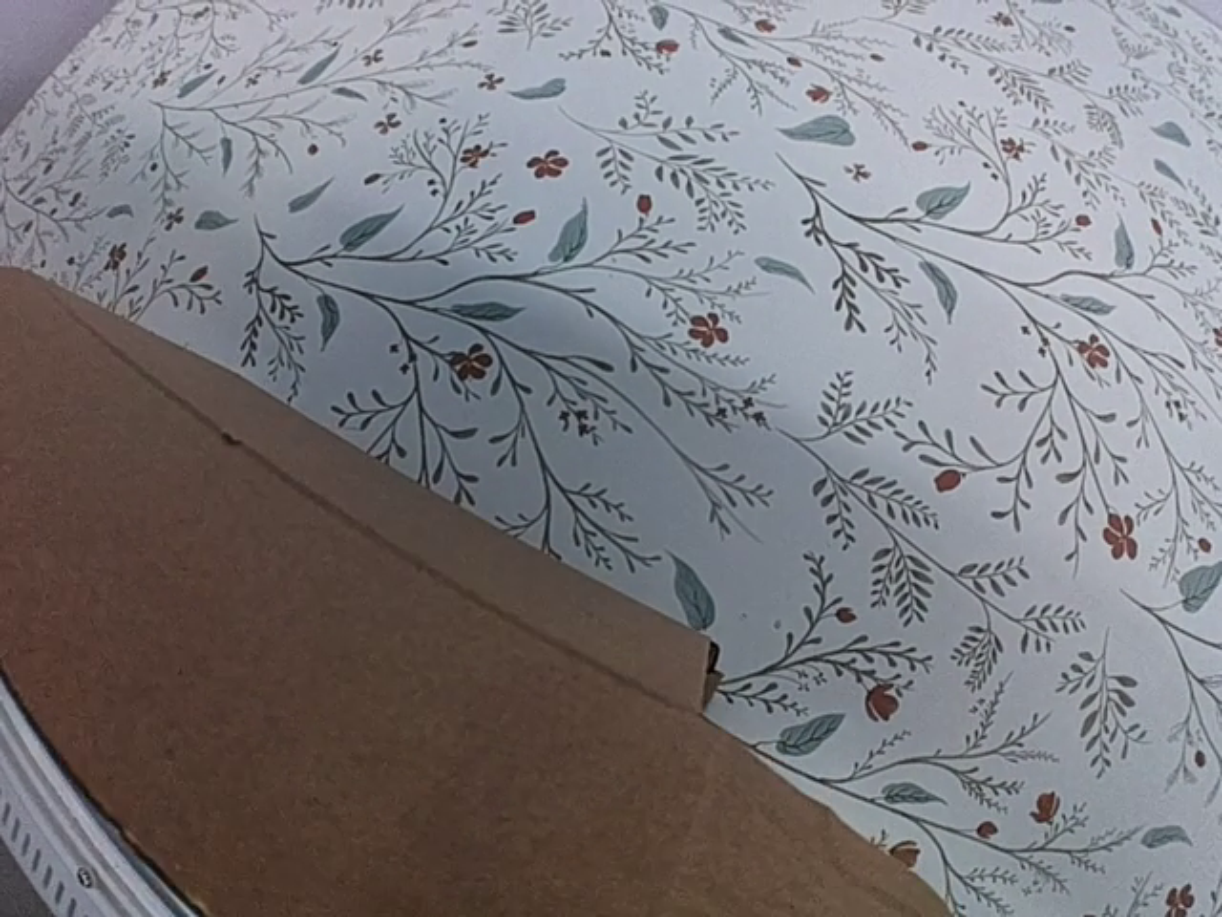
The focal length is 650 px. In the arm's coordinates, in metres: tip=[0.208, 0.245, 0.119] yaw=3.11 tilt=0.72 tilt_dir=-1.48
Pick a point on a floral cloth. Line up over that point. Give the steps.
Floral cloth: pixel (804, 316)
Going straight down, the gripper lands at: (655, 713)
Error right in the picture ≈ 0.060 m
Error up in the picture ≈ 0.137 m
Picture right, in the arm's axes = (cos(yaw), sin(yaw)) = (cos(3.11), sin(3.11)) = (-1.000, 0.032)
Picture up, in the arm's axes = (-sin(yaw), cos(yaw)) = (-0.032, -1.000)
Move = error right × picture right + error up × picture up = 0.060 × (-1.000, 0.032) + 0.137 × (-0.032, -1.000) = (-0.064, -0.135) m
New position = tip + move = (0.208, 0.245) + (-0.064, -0.135) = (0.144, 0.110) m
Distance to move = √((-0.064)² + (-0.135)²) = 0.149 m
Lined up already (within 0.02 m)? 0.149 ≥ 0.02, so no
